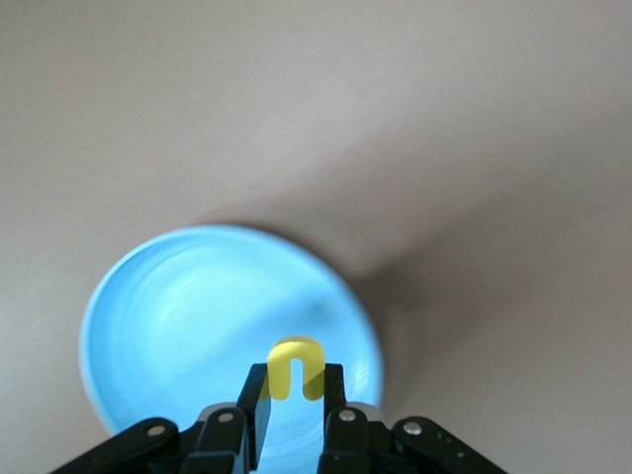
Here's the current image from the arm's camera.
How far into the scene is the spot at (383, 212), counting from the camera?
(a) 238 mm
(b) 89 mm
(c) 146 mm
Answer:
(a) 238 mm
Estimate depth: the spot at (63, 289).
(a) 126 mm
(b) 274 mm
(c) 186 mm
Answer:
(b) 274 mm
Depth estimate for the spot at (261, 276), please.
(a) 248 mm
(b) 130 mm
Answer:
(a) 248 mm
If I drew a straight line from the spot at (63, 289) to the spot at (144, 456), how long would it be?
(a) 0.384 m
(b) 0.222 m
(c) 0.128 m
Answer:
(b) 0.222 m
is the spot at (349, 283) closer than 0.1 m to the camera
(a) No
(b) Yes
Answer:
(a) No
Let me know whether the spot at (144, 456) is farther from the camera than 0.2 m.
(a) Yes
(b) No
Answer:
(b) No
